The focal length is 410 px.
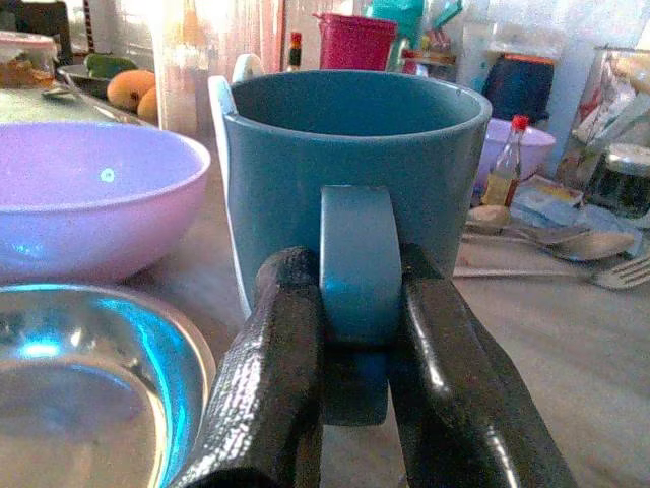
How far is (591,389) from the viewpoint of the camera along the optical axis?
193mm

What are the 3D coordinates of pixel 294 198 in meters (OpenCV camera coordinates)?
(-0.007, -0.009, 0.092)

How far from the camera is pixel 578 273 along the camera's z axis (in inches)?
11.72

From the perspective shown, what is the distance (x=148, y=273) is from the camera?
9.22 inches

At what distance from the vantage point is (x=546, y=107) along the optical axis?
536 mm

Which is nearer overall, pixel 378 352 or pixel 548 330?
pixel 378 352

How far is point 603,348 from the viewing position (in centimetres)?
22.3

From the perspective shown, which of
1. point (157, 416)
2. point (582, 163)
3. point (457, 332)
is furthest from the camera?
point (582, 163)

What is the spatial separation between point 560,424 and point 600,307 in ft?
0.399

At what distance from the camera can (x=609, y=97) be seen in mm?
452

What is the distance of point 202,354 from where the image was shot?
5.86 inches

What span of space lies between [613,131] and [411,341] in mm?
499

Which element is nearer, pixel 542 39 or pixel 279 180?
pixel 279 180

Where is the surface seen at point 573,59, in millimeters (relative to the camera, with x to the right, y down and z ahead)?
(317, -229, 524)

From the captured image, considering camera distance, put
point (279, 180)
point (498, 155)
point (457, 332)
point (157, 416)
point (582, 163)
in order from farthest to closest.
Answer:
point (582, 163) → point (498, 155) → point (157, 416) → point (279, 180) → point (457, 332)

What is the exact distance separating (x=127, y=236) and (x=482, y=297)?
0.675 ft

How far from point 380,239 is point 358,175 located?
1.9 centimetres

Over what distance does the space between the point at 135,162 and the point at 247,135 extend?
0.219 m

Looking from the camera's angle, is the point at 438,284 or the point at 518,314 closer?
the point at 438,284

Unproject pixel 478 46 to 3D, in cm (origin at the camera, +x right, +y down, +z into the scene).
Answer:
(21.4, -26.8, 57.1)

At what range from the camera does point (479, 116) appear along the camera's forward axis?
0.106 metres

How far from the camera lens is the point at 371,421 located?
0.271 ft

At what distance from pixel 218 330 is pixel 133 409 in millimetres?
57
